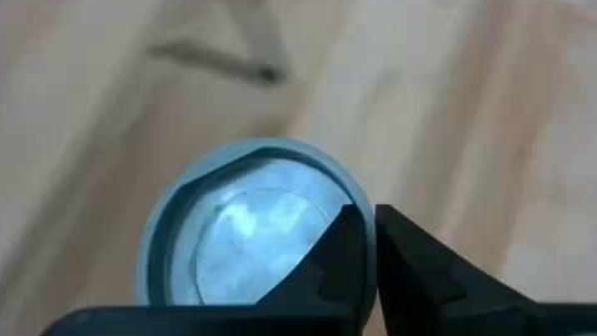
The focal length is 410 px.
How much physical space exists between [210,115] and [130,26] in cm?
12.6

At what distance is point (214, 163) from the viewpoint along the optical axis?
4.53 inches

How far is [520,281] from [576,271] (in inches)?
1.41

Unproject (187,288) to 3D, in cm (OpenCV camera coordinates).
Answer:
(-3.1, 3.4, 11.7)

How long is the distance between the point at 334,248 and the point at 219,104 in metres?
0.269

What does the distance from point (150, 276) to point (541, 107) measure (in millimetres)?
282

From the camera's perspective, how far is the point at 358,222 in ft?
0.306

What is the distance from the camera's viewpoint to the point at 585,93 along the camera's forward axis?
27.6 cm

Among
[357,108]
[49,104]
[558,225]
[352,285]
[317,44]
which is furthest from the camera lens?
[49,104]

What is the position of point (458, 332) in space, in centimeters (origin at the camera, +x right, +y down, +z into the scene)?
(2.1, 2.2, 5.2)

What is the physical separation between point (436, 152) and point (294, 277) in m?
0.240

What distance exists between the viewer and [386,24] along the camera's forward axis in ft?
1.062

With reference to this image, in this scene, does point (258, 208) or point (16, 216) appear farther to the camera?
point (16, 216)

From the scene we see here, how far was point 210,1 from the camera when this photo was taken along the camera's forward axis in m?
0.365

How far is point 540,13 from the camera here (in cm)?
30.1

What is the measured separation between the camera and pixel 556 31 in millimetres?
294

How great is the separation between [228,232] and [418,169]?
0.645ft

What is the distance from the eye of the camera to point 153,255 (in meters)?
0.115

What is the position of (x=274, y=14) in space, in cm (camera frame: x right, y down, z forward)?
(-2.0, -13.2, 34.7)

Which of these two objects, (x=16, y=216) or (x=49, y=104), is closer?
(x=16, y=216)

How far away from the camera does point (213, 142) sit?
0.321m

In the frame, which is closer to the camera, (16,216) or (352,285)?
(352,285)

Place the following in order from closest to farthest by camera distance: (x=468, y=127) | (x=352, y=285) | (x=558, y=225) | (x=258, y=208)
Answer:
(x=352, y=285), (x=258, y=208), (x=558, y=225), (x=468, y=127)
